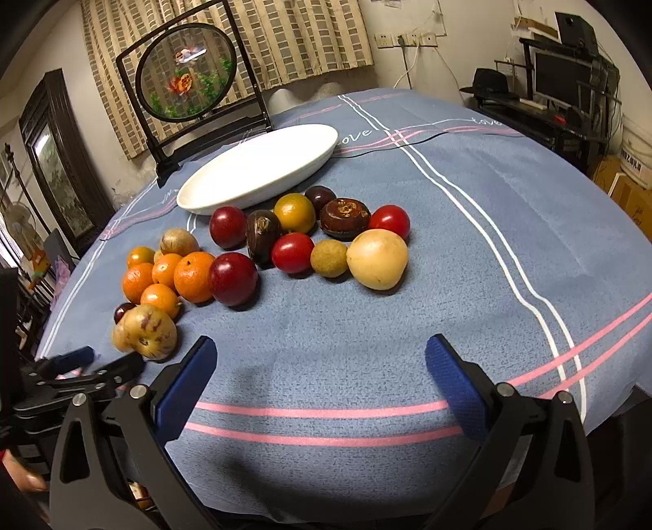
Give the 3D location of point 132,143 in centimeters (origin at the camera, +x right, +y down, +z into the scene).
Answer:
(-110.6, -71.3, 101.1)

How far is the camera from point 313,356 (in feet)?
0.438

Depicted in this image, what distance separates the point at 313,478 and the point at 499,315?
5.07 inches

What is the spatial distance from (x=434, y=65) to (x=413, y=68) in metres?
0.132

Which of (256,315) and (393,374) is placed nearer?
(393,374)

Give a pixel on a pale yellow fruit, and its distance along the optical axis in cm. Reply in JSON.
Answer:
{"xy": [376, 259], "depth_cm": 14.3}

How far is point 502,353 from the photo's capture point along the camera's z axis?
0.099 metres

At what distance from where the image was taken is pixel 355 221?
193mm

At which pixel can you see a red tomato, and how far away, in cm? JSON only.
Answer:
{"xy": [292, 253], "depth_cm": 17.5}

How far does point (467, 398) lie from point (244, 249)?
0.217m

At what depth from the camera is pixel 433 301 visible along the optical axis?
14.0 cm

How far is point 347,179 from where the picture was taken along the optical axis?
0.886 ft

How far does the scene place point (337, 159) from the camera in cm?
31.5

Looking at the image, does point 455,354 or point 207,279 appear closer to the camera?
point 455,354

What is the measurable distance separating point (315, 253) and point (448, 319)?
95 millimetres

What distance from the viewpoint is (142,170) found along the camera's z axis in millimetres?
1189

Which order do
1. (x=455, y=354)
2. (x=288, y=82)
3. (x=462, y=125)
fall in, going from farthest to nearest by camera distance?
(x=288, y=82) > (x=462, y=125) > (x=455, y=354)

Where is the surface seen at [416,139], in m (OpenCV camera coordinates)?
(0.131, -0.178, 0.302)

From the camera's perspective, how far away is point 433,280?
0.494 ft

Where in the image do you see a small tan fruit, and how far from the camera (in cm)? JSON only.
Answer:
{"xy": [329, 257], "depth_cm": 16.4}
